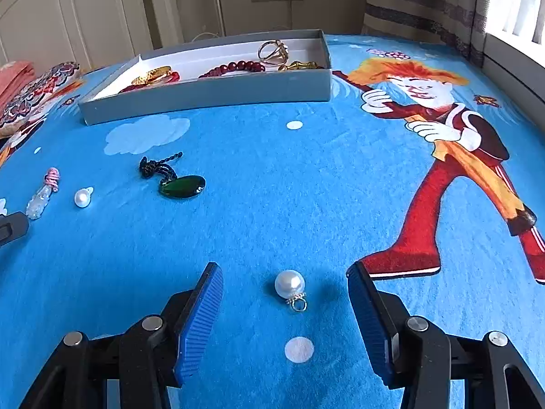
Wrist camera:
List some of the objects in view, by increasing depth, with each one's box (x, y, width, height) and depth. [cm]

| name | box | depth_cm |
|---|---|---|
| white pearl pendant | [275, 270, 30, 30] | 12.3 |
| white pearl pendant | [74, 187, 20, 21] | 17.6 |
| green stone pendant | [159, 175, 46, 23] | 17.9 |
| gray shallow box | [80, 30, 251, 95] | 25.5 |
| dark red bead bracelet | [200, 60, 65, 18] | 31.3 |
| gold ring | [258, 40, 31, 26] | 34.0 |

